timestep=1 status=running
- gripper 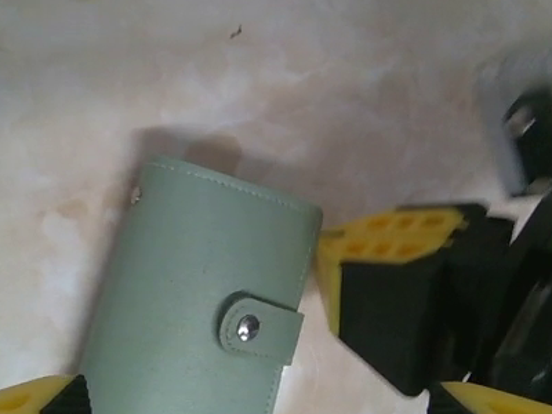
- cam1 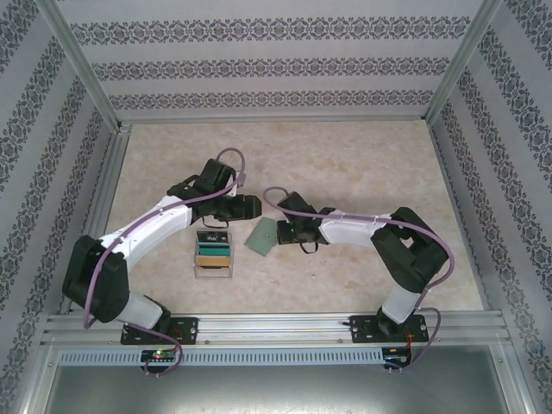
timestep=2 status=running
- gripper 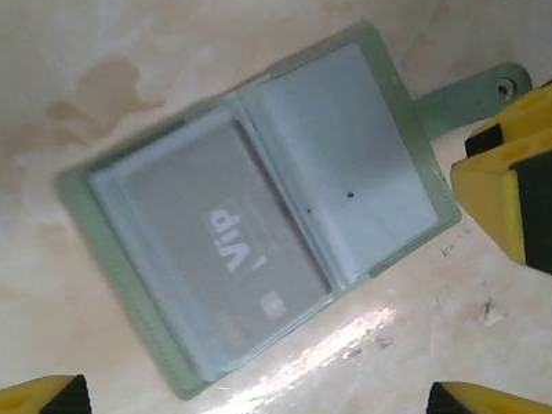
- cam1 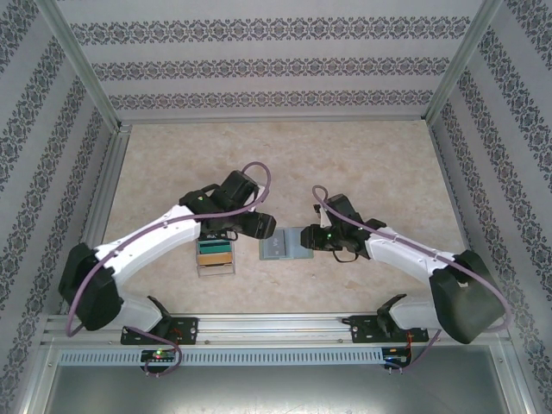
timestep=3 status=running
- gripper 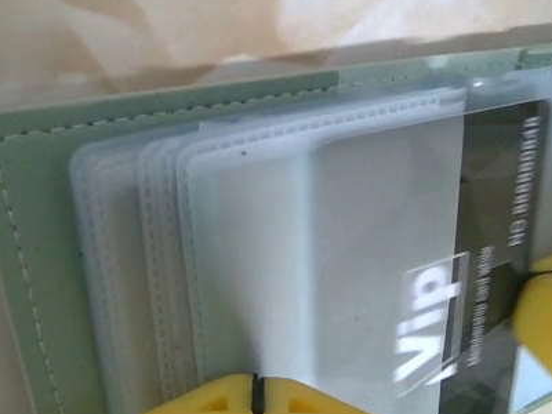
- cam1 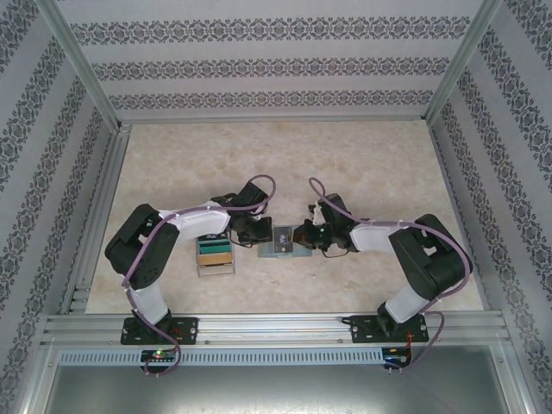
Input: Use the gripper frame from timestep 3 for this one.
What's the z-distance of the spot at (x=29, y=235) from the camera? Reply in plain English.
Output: That's 3.0 inches.
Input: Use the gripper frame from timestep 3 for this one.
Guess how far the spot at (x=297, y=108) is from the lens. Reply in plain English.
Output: 3.5 inches or so.
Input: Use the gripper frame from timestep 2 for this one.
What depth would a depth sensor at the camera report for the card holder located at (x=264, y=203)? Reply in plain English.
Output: Depth: 9.1 inches.
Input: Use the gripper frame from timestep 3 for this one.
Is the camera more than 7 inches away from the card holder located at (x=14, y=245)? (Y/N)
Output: N
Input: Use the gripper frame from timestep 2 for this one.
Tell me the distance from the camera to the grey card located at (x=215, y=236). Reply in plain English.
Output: That's 8.7 inches.
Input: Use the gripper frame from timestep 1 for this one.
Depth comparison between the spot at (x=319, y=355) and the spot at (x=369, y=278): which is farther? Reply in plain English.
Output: The spot at (x=319, y=355), I'd say.
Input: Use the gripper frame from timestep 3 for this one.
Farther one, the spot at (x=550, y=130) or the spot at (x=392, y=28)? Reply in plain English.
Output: The spot at (x=550, y=130).
